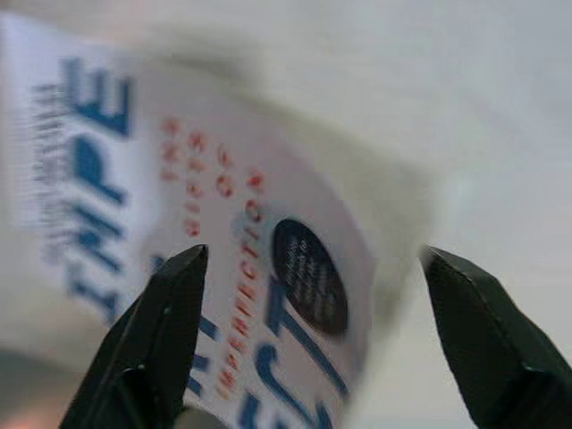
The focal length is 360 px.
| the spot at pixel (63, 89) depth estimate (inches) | 6.0 |
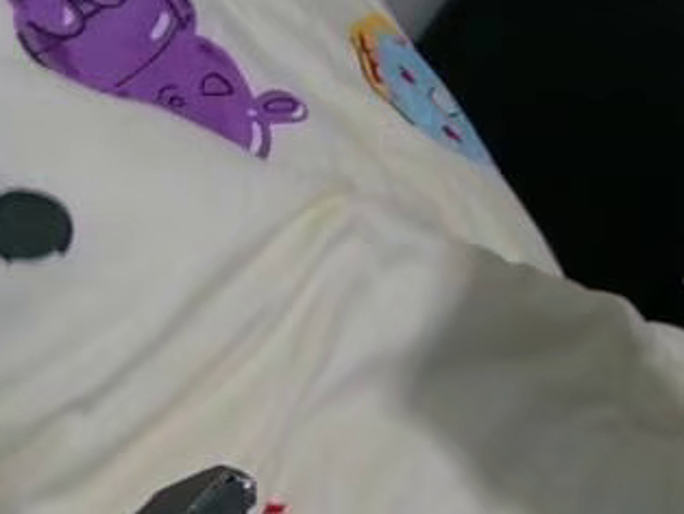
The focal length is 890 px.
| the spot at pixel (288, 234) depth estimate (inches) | 11.0 |
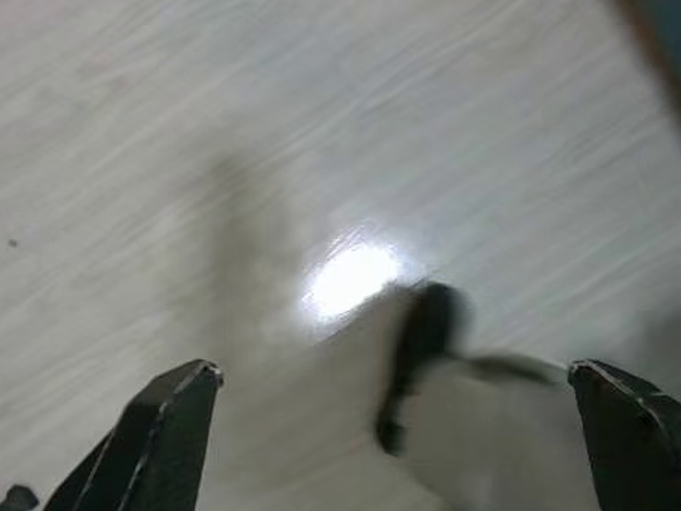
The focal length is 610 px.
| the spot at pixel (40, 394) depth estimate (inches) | 23.3 |
